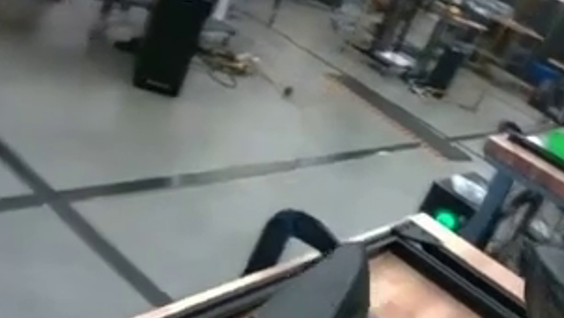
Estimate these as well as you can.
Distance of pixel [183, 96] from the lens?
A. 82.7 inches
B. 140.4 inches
B.
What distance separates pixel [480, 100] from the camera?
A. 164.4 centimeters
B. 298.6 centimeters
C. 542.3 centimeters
C.
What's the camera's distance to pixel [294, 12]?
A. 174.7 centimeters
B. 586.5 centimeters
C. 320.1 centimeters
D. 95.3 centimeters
B.
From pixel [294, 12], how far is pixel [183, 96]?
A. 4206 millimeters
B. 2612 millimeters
B.
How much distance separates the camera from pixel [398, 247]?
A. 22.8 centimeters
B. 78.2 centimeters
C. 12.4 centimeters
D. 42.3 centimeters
B.
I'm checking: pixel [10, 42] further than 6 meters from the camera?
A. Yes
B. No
B.
